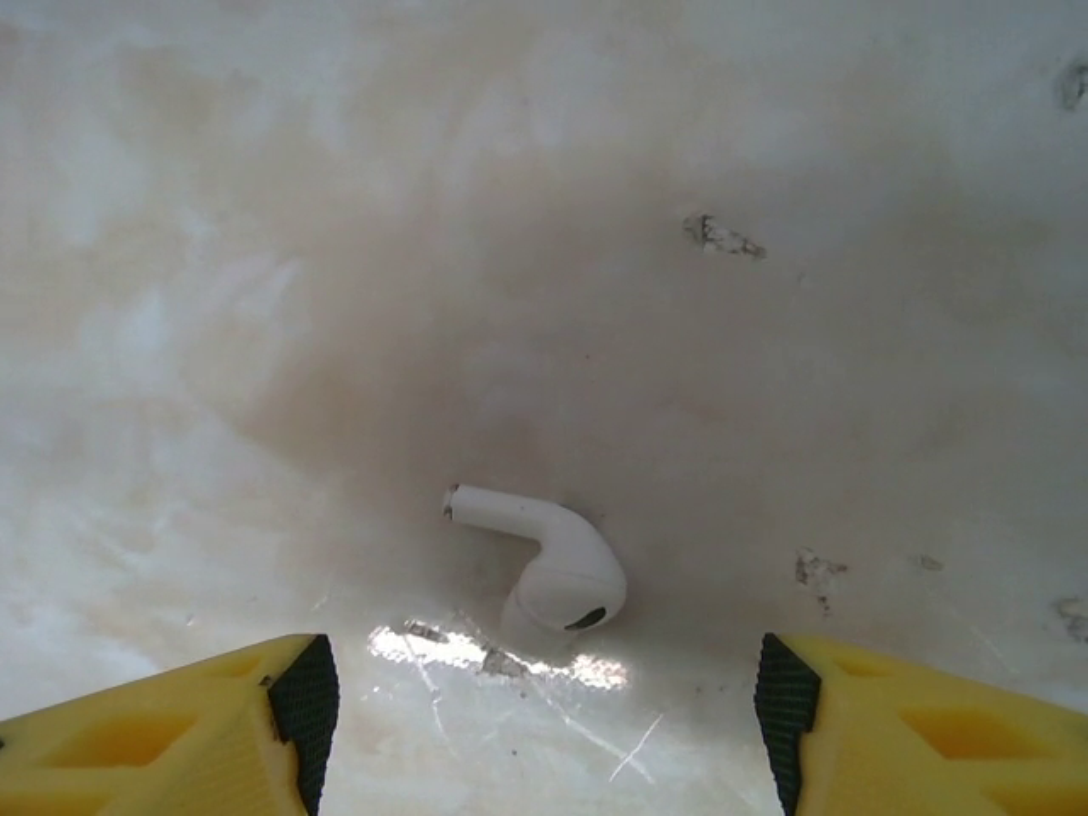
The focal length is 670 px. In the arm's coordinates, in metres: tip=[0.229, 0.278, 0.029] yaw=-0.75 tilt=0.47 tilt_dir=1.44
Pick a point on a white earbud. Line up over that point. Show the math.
White earbud: at (548, 563)
Going straight down, the gripper lands at: (578, 620)
Gap right in the image ≈ -0.005 m
Gap up in the image ≈ 0.009 m
Image right, in the arm's axes = (cos(yaw), sin(yaw)) = (cos(-0.75), sin(-0.75)) = (0.732, -0.682)
Image up, in the arm's axes = (-sin(yaw), cos(yaw)) = (0.682, 0.732)
Move = gap right × image right + gap up × image up = -0.005 × (0.732, -0.682) + 0.009 × (0.682, 0.732) = (0.002, 0.010) m
Target = tip + move = (0.229, 0.278) + (0.002, 0.010) = (0.231, 0.288) m
Distance to move = √(0.002² + 0.010²) = 0.010 m
Lined up to begin with (within 0.02 m)? 0.010 < 0.02, so yes
